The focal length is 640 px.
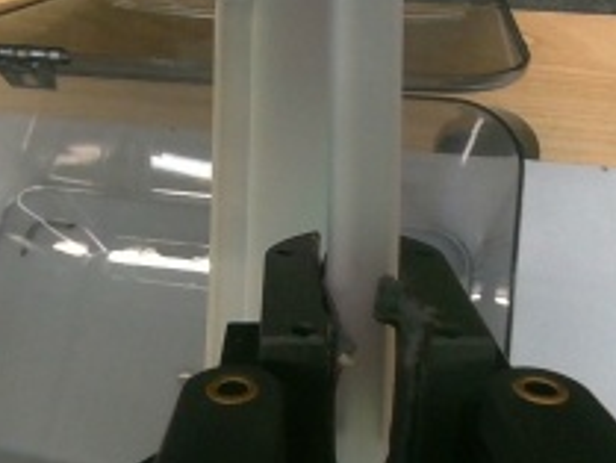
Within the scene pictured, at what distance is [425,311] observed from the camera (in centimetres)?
8.4

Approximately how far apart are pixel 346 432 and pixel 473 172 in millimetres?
219

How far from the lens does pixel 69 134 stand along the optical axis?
0.323 meters

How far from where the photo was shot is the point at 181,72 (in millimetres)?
215

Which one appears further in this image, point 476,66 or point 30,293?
point 30,293

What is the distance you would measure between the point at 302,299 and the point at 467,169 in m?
0.218

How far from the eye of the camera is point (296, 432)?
0.079 meters

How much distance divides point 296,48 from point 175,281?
0.148 meters

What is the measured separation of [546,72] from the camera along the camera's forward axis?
32.9 cm

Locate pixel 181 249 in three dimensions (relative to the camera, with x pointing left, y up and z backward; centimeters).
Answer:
(5.8, -0.8, -29.3)

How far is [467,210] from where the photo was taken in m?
0.284

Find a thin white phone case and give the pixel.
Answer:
(310,110)

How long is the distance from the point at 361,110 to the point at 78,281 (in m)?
0.237

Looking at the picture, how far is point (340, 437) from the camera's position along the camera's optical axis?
0.089m

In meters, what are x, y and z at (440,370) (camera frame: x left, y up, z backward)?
(-0.016, -0.016, -0.076)

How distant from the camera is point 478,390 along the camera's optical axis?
0.076 metres

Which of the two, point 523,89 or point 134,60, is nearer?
point 134,60

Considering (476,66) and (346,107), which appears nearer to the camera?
(346,107)
